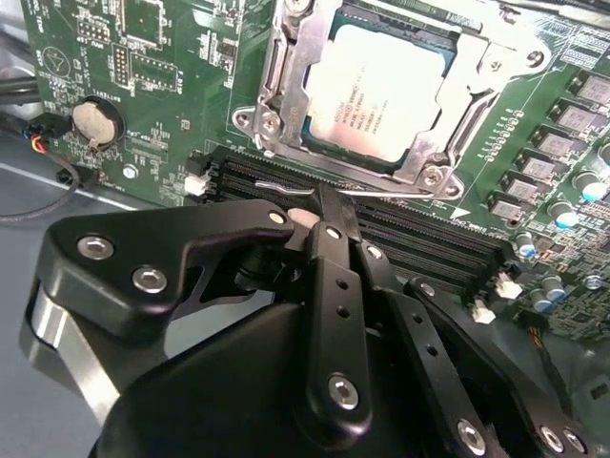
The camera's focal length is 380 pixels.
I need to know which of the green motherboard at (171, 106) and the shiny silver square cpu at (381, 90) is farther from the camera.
The green motherboard.

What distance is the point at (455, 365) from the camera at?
Approximately 101 millimeters.

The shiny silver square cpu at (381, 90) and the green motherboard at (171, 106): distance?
Approximately 91 millimeters.

